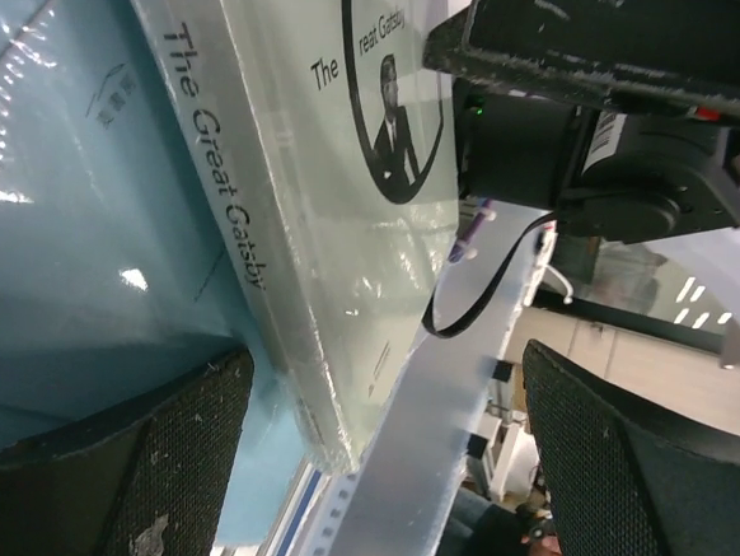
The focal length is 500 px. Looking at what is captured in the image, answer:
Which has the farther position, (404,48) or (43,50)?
(404,48)

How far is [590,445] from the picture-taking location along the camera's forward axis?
9.6cm

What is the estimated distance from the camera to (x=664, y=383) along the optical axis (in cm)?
393.2

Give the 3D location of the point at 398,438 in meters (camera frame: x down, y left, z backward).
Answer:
(0.118, -0.021, -0.364)

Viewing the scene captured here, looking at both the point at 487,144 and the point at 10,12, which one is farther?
the point at 487,144

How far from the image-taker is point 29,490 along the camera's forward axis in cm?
6.1

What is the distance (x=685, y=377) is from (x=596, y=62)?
462.9 cm

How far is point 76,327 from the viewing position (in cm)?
10.1

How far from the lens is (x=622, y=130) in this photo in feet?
0.76

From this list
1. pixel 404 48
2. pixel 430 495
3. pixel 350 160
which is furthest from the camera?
pixel 430 495

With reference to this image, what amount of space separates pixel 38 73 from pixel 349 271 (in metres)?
0.08

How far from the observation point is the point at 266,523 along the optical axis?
19.1cm

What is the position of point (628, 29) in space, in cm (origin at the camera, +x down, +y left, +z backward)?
(-5.2, -5.4, -10.2)

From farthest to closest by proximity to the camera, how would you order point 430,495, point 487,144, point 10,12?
point 430,495, point 487,144, point 10,12

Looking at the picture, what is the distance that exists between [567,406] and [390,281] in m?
0.08

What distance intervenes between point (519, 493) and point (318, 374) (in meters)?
0.93

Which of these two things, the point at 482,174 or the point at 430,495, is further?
the point at 430,495

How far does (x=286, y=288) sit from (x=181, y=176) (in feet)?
0.11

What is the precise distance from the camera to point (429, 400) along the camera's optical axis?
417 mm

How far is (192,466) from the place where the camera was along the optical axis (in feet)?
0.36

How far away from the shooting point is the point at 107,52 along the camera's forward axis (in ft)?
0.31

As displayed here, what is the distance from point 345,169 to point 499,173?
0.17m

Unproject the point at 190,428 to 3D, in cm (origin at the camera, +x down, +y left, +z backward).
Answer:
(3.2, 3.9, -10.7)
